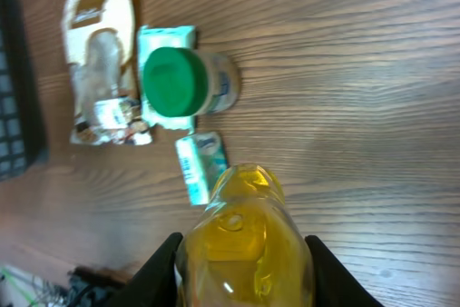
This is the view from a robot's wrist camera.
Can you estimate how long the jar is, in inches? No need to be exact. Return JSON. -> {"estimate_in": 4}
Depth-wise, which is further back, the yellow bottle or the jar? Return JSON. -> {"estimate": "jar"}
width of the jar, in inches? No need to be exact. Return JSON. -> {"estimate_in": 2}
